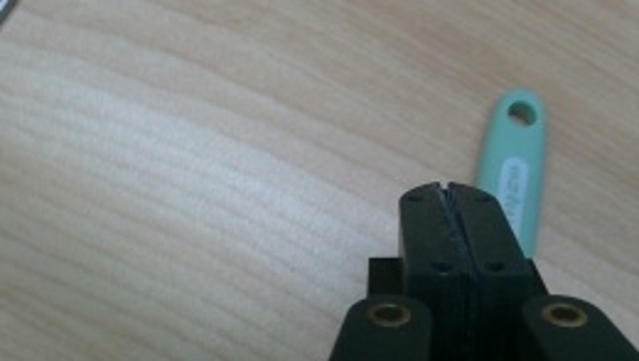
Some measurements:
Prompt: Pixel (320, 13) vs the mint handle @ (517, 163): how much deeper into the scene is the first? I need it in centimetres. Tell me briefly.
Response: Looks like 2.4 cm.

Prompt: Check whether pixel (586, 8) lies at a greater depth than pixel (463, 288). Write 1 for yes and 0 for no.
Response: 1

Prompt: distance from camera to pixel (190, 192)? I need it in centimetres. Answer in a sentence.
Response: Pixel (190, 192) sits about 14.4 cm away.

Prompt: How far does pixel (136, 190) lie from the point of view of this shot? I need it in centimetres. Answer in a sentence.
Response: Pixel (136, 190) sits about 14.5 cm away.

Prompt: Estimate the distance that separates pixel (586, 8) and the mint handle @ (517, 163). I need it in centimetres. Answer in a sentence.
Response: They're about 6.2 cm apart.

Prompt: distance camera pixel (6, 190)
I need it in centimetres. Tell me briefly.
Response: Roughly 14.7 cm from the viewpoint.

